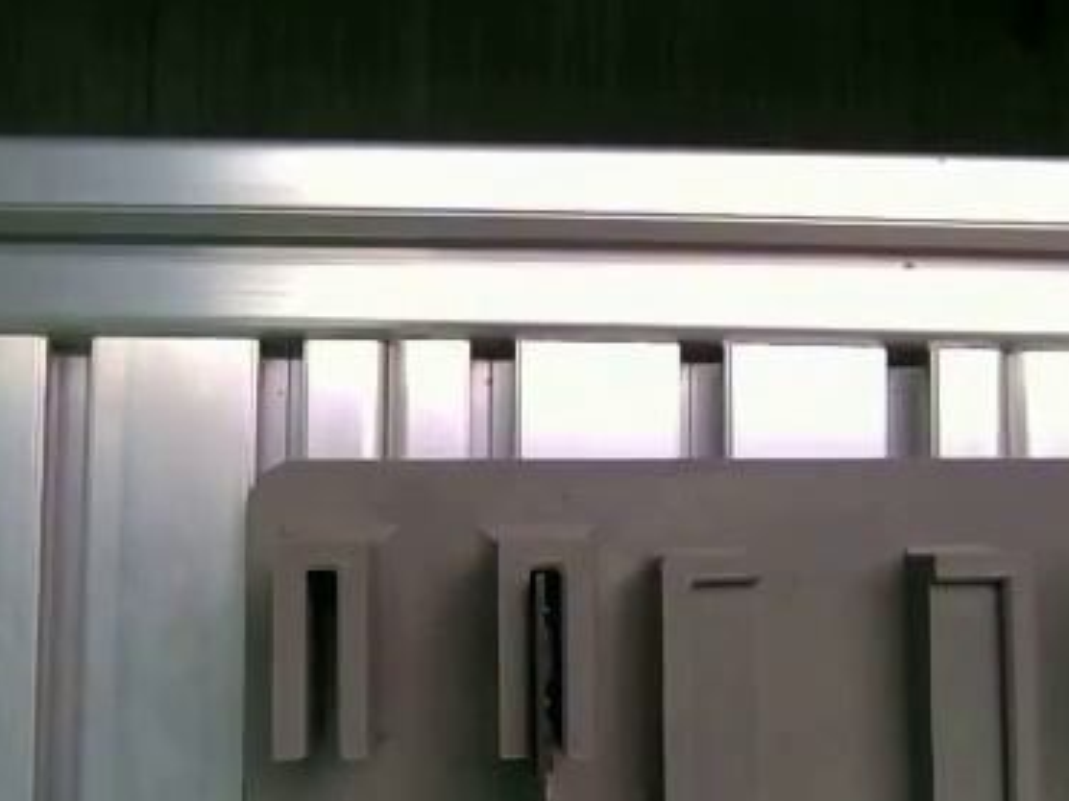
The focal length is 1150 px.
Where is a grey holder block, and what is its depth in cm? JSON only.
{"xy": [969, 594], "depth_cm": 19.9}
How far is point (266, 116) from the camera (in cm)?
103.7
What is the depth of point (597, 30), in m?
1.056
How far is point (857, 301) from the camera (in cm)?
21.8
